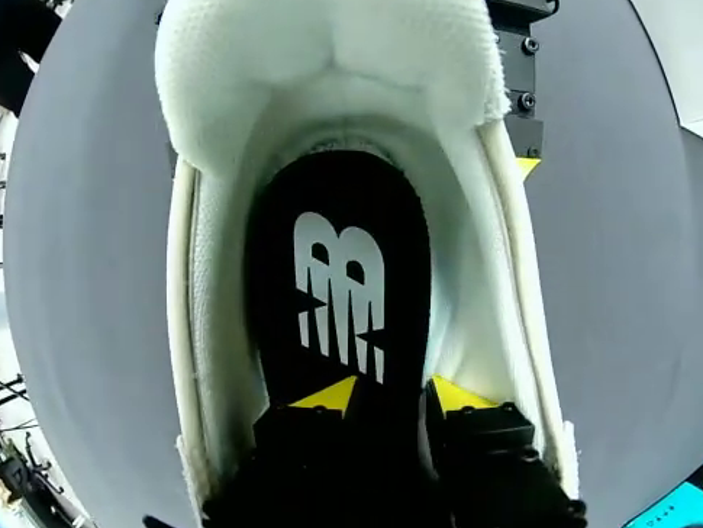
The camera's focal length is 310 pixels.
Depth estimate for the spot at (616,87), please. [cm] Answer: 11.6 centimetres
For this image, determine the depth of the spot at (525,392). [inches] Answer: 2.7 inches
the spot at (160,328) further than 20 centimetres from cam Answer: no
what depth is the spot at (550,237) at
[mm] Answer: 127 millimetres
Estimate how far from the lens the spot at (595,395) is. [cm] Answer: 12.8 centimetres
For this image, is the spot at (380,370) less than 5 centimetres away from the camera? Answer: no
